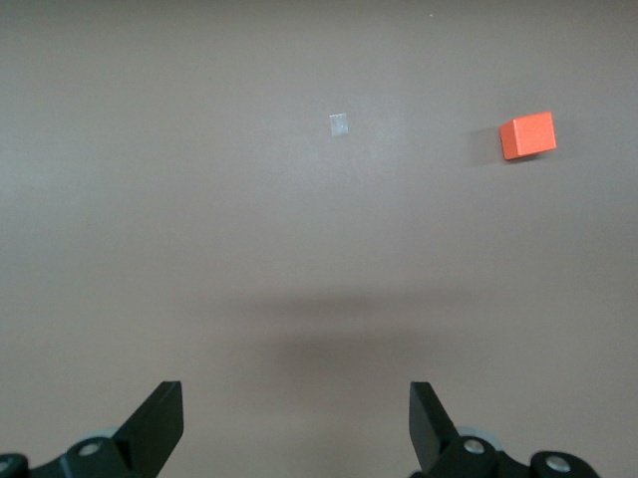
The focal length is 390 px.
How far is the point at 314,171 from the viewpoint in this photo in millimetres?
564

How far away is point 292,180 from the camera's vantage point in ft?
1.86

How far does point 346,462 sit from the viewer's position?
605mm

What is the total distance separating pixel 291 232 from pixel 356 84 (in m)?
0.23

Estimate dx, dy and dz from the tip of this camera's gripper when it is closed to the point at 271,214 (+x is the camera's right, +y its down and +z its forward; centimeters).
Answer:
(-6.5, -10.5, 41.1)

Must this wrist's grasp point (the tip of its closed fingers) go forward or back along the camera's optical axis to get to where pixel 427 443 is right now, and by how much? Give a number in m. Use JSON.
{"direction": "back", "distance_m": 0.040}

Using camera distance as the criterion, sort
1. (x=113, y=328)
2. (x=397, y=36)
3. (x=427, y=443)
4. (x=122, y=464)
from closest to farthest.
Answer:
(x=122, y=464), (x=427, y=443), (x=397, y=36), (x=113, y=328)

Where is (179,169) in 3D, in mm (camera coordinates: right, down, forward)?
(-214, -111, 578)

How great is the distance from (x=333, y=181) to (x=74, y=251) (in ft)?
1.38

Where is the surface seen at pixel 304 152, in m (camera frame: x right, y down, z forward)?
(-0.026, -0.132, 0.563)

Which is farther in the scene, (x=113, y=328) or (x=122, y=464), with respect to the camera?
(x=113, y=328)

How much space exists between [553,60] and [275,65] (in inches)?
15.21

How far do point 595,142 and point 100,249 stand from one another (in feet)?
2.45

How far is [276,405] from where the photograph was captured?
604 mm

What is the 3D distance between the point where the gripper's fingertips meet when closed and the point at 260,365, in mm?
462

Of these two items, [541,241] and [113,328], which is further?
[113,328]

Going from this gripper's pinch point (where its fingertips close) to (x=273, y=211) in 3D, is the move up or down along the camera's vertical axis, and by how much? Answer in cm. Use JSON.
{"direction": "up", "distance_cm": 11.0}

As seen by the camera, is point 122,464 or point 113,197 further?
point 113,197

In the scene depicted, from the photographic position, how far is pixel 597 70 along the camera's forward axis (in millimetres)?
524

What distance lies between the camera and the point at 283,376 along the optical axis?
23.57 inches

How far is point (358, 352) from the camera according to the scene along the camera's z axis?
1.923 ft

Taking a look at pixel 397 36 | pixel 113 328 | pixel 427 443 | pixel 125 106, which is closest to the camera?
pixel 427 443

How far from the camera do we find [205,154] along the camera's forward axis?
0.57m

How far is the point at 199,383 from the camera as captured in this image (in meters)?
0.61

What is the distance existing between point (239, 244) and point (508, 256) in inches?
15.58

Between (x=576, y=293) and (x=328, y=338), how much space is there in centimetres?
36.8

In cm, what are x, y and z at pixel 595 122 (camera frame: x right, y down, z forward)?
(37.9, -16.7, 53.0)
